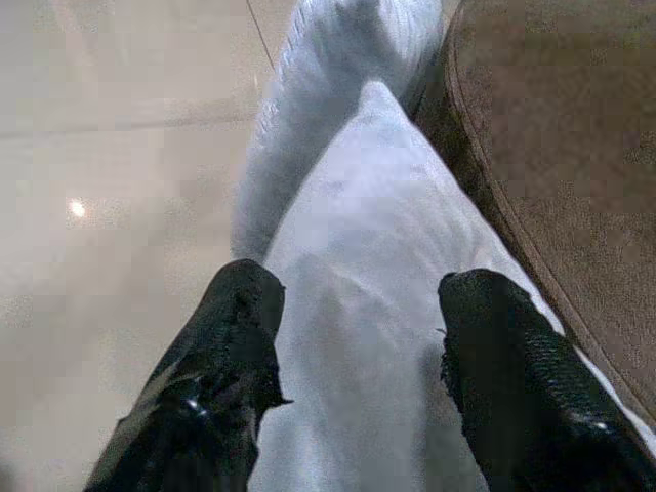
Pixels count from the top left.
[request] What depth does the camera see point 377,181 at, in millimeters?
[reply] 184
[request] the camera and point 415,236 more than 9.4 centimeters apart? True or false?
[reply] True
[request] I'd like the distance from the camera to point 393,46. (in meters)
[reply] 0.292
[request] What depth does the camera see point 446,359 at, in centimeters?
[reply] 9.2
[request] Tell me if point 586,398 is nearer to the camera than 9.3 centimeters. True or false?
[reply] True
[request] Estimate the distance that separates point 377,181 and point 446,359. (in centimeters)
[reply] 10.6
